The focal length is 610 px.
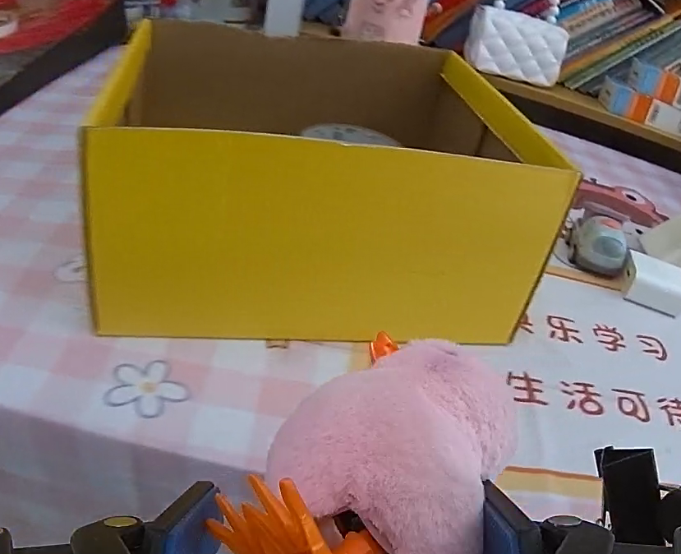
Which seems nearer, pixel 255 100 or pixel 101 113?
pixel 101 113

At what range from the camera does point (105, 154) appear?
0.246 m

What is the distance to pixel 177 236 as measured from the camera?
0.276 metres

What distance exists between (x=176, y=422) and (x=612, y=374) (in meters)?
0.264

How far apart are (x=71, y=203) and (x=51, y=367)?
0.163 metres

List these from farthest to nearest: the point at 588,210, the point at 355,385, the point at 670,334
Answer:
1. the point at 588,210
2. the point at 670,334
3. the point at 355,385

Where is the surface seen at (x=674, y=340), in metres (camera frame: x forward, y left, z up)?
(0.406, -0.248, -0.042)

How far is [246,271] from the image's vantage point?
0.295 meters

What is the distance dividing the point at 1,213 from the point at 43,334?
13.6 centimetres

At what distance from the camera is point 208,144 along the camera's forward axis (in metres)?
0.252

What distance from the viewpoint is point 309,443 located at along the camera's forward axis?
12.3 cm

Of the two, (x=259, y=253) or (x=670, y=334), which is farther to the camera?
(x=670, y=334)

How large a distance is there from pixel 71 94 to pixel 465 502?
59.3 centimetres

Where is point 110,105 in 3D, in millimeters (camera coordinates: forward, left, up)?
(276, 111, 85)

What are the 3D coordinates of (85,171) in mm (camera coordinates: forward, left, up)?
(249, 110, 48)

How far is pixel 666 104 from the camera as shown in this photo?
734 millimetres

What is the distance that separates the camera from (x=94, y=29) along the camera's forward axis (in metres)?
0.652

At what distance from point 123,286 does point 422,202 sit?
0.150 meters

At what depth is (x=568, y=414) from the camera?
32.1 centimetres

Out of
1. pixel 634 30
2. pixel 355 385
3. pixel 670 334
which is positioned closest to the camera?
pixel 355 385

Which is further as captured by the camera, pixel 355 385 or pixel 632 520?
pixel 632 520

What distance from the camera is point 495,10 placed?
0.693 m

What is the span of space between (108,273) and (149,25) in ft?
0.714
